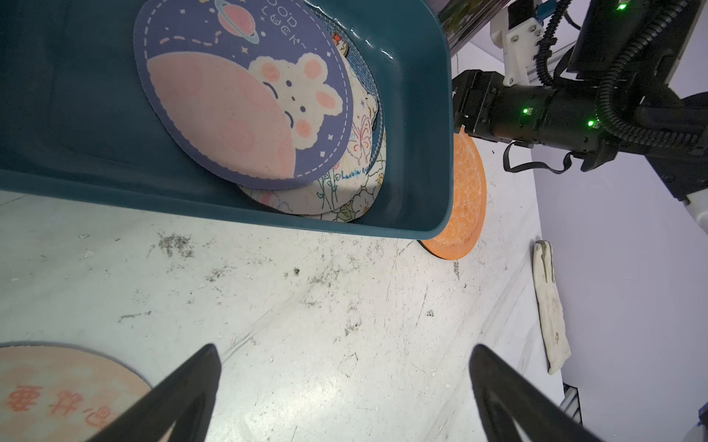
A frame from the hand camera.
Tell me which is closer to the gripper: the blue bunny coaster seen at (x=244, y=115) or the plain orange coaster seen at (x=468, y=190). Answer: blue bunny coaster
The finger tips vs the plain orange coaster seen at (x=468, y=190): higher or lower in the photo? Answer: lower
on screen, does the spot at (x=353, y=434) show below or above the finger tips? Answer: below
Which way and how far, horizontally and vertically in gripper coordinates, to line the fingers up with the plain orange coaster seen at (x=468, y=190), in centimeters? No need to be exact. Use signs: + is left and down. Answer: (-19, 6)
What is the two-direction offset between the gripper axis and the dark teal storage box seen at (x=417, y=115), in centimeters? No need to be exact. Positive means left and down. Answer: (-9, -6)
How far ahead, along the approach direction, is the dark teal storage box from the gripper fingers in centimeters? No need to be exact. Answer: 27
